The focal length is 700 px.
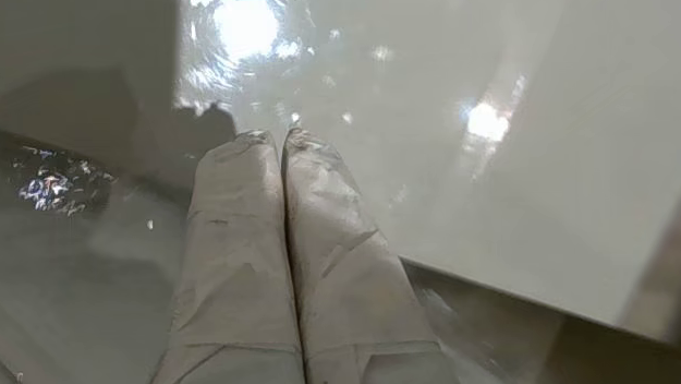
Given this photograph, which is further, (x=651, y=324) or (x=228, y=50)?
(x=651, y=324)

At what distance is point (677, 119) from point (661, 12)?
30 millimetres

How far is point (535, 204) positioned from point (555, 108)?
0.028m

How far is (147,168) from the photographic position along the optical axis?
17.8 cm

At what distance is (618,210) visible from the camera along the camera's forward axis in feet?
0.716

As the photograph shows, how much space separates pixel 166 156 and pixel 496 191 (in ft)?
0.309

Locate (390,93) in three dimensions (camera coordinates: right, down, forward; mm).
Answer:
(12, -27, 193)

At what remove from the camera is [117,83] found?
0.170 metres

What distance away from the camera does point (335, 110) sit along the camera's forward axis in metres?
0.189

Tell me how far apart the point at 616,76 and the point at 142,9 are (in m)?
0.130

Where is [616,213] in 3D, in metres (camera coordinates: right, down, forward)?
(0.078, 0.006, 0.218)

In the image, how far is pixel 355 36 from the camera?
0.610ft

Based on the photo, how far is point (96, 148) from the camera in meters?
0.173

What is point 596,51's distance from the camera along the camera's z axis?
0.204 meters

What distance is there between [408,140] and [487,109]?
2.4cm

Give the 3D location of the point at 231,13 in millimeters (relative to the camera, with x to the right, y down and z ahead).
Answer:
(-28, -45, 175)

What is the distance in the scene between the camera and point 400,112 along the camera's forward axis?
19.5cm

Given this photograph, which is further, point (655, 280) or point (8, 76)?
point (655, 280)

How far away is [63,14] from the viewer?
0.164 meters

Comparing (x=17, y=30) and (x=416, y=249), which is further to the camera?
(x=416, y=249)
